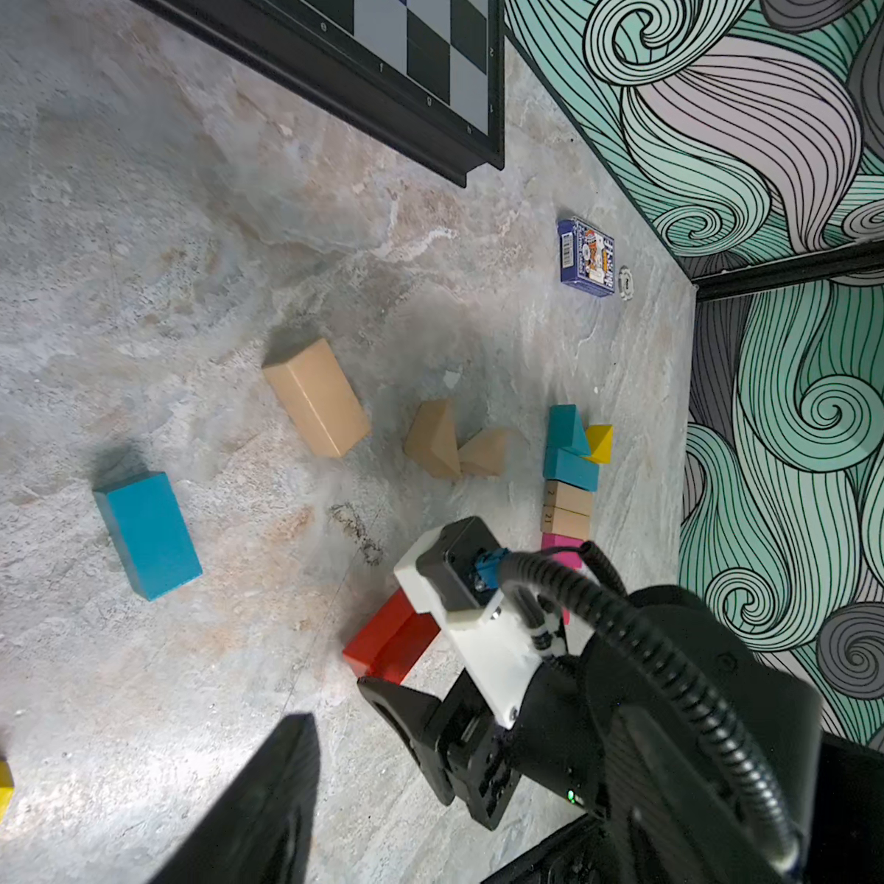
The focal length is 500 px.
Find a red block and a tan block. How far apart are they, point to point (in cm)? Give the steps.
Red block: at (393, 639), depth ≈ 31.9 cm
Tan block: at (320, 403), depth ≈ 27.9 cm
Offset across the image ≈ 14.3 cm
Depth offset = 31.9 - 27.9 = 4.0 cm
Total distance = sqrt(offset across the image^2 + depth offset^2) = sqrt(14.3^2 + 4.0^2) = 14.8 cm
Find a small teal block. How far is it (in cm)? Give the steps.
Pixel: (138, 504)
Edge pixels: (128, 480), (171, 590)
Span in pixels = sqrt((171 - 128)^2 + (590 - 480)^2) = 118 px
Real span ≈ 5.0 cm
Distance = focal length * real span / span in pixels = 500 * 5.0 / 118 = 21.2 cm
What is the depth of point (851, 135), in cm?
55.9
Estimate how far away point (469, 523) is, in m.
0.245
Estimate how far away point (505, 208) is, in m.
0.451
